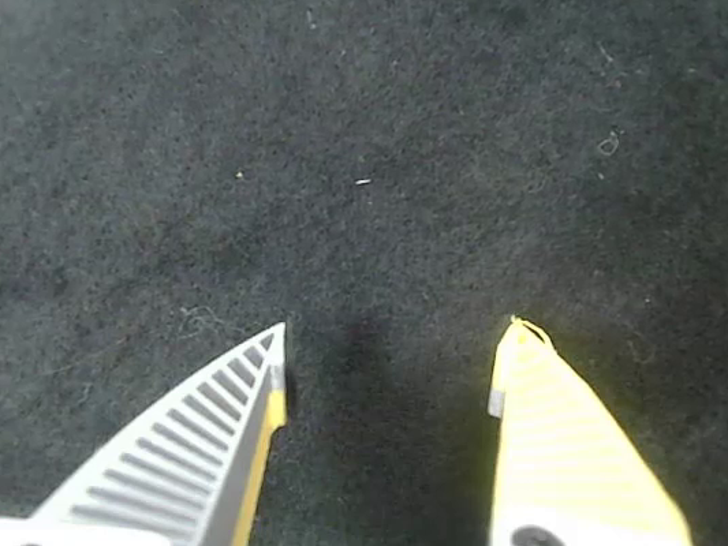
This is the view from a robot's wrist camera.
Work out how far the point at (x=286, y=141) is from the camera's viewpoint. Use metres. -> about 0.138 m
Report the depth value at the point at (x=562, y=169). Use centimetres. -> about 14.1 cm
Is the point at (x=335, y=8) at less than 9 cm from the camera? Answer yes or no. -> no
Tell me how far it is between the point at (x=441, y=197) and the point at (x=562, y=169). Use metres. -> about 0.027 m
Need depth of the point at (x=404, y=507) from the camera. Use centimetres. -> about 14.5 cm
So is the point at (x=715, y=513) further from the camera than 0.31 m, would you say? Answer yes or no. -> no
